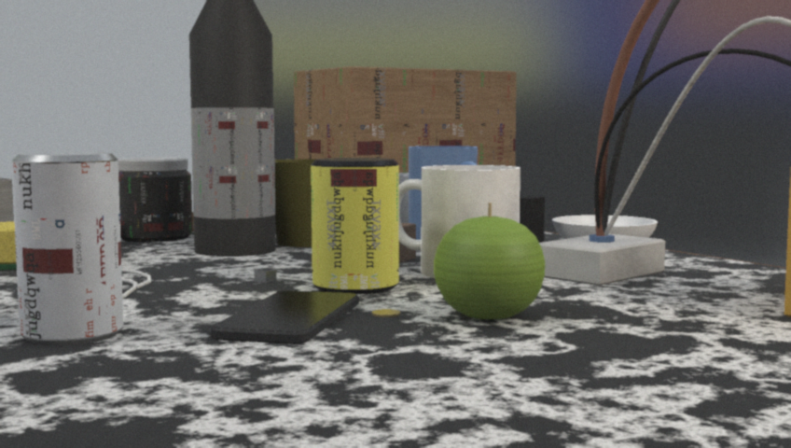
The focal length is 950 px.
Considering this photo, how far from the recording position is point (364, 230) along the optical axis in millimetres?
780

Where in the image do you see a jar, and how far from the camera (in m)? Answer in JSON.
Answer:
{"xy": [155, 199], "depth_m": 1.106}

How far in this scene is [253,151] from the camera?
999mm

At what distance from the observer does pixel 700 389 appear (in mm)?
514

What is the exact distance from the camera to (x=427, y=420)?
46.2 centimetres

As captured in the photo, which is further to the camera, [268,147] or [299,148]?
[299,148]

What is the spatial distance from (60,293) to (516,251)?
0.302 metres

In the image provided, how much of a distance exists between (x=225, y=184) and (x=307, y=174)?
0.101 meters

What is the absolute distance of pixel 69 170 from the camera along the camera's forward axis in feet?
1.968

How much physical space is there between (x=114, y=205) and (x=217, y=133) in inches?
14.59

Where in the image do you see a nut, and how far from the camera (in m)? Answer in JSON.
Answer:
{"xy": [265, 275], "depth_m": 0.843}

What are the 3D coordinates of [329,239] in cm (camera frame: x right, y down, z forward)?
(-5.4, 1.3, 78.5)

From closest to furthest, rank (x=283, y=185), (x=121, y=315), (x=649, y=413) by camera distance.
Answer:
(x=649, y=413), (x=121, y=315), (x=283, y=185)

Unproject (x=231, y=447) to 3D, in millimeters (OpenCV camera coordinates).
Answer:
(-73, 99, 425)

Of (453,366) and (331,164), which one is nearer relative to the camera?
(453,366)

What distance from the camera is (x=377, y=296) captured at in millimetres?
781

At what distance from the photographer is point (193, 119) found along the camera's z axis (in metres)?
1.007

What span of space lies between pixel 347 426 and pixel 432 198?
42.9 centimetres

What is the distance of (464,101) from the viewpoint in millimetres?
3337
